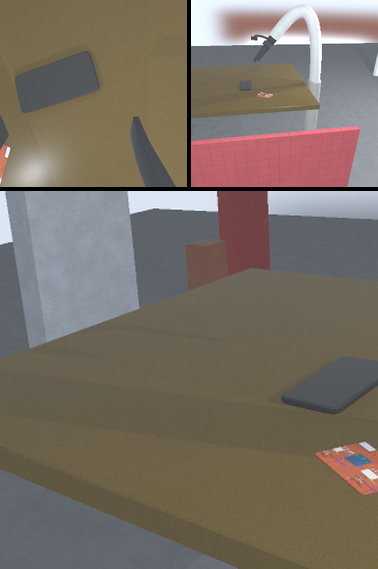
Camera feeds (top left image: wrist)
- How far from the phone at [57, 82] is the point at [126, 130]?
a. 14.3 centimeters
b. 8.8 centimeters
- a.
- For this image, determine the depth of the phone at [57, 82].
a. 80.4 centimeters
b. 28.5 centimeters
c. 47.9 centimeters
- b.
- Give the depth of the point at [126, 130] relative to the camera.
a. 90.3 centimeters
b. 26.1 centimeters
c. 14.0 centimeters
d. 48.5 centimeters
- b.
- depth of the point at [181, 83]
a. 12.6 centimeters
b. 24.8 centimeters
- b.
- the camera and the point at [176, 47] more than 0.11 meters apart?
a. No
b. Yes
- b.
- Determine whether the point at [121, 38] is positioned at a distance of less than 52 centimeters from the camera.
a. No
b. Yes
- b.
